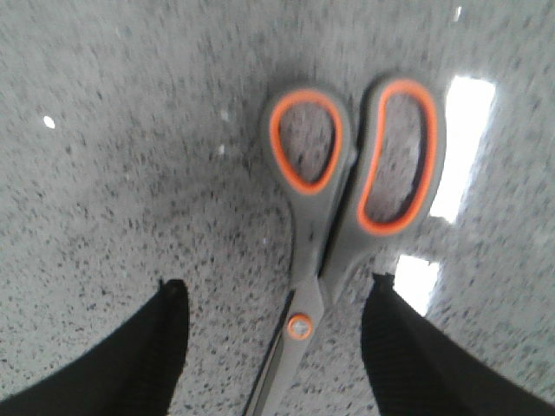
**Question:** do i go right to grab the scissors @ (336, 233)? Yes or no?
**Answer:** Yes.

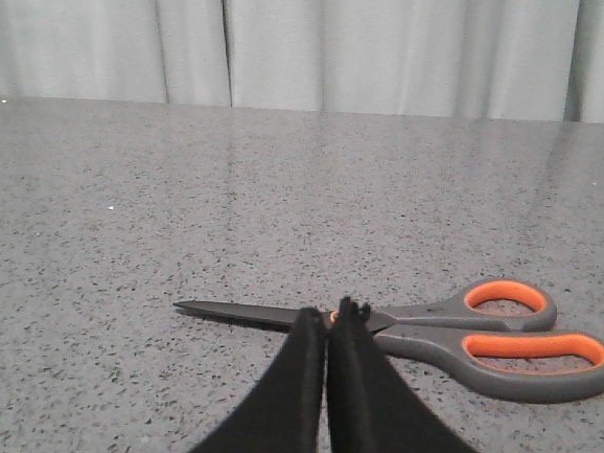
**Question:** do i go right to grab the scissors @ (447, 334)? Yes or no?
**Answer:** Yes.

